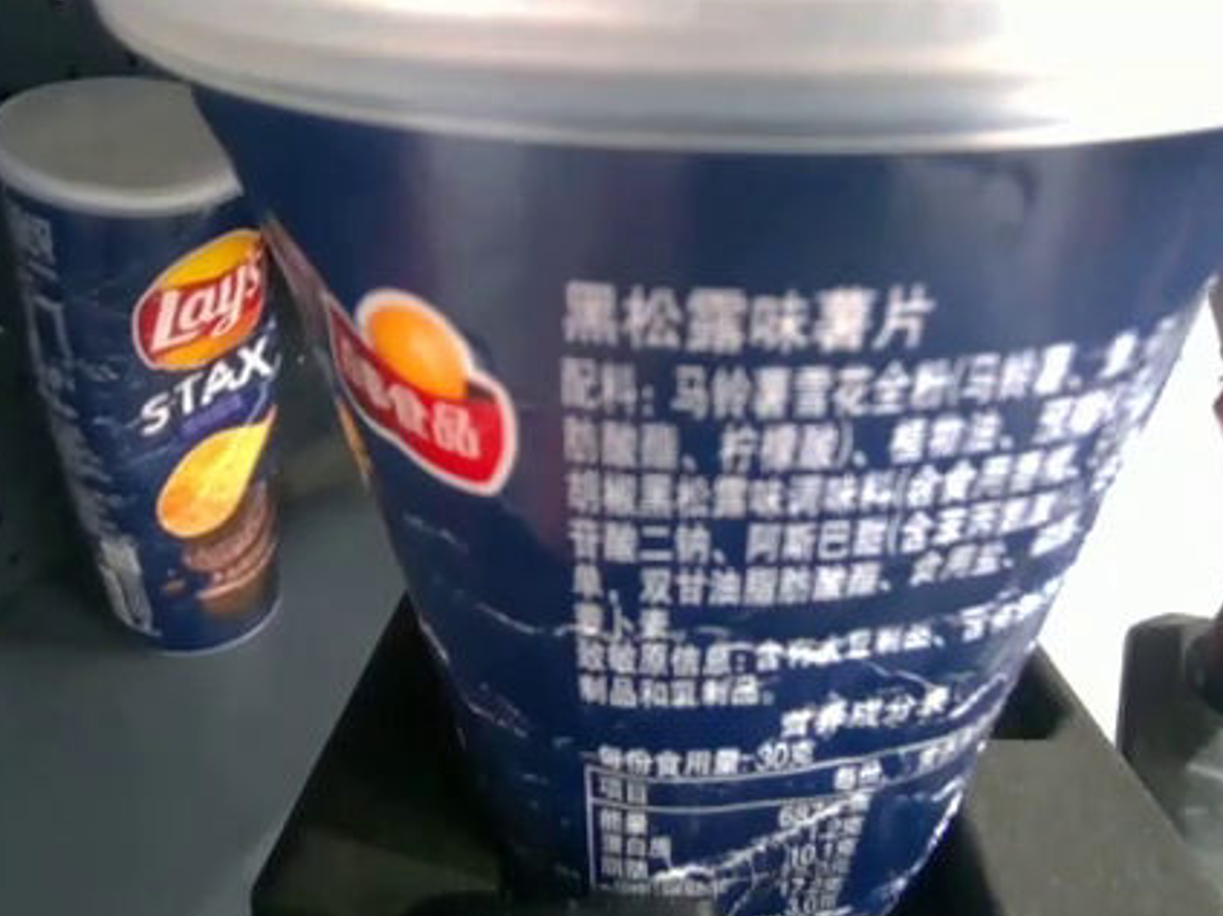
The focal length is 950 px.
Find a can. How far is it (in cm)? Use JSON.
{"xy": [134, 238], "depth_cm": 25.6}
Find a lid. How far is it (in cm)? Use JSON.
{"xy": [102, 148], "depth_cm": 25.9}
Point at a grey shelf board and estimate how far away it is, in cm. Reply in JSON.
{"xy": [24, 822], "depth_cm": 31.7}
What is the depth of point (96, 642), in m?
0.374
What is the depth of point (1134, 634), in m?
0.553
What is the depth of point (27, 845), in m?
0.311
